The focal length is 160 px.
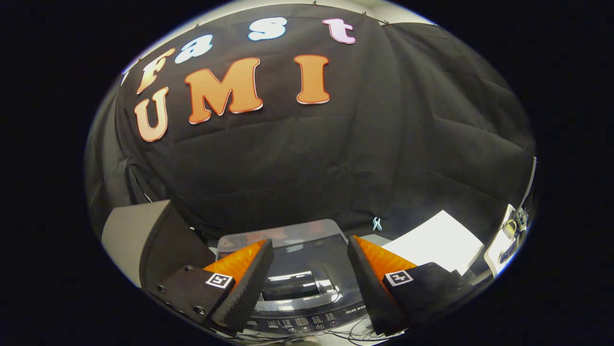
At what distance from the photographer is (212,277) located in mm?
62

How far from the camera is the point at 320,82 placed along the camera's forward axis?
2.039 ft

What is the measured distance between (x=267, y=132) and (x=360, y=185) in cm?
68.1

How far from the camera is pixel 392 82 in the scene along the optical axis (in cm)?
66.7

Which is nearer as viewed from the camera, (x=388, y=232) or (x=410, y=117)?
(x=410, y=117)

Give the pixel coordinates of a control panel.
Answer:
(300,321)

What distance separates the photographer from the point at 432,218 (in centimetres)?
51.8

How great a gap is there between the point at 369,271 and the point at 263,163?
0.756 meters

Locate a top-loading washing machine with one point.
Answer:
(307,281)

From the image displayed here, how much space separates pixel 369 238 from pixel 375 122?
3.359 ft

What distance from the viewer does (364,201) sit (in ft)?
3.455

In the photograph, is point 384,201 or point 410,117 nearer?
point 410,117

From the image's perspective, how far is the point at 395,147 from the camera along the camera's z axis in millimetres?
848

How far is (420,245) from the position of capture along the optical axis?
412mm

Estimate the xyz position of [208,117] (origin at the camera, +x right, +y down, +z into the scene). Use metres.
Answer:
(-0.476, -0.333, 0.569)

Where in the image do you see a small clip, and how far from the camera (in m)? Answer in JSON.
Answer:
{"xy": [377, 223], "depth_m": 1.139}

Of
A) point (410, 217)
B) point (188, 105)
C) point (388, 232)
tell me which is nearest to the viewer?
point (188, 105)

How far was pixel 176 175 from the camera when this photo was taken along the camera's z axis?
0.676 meters

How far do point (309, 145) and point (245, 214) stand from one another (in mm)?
619

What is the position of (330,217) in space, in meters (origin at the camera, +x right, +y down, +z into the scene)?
(0.140, 0.308, 1.078)
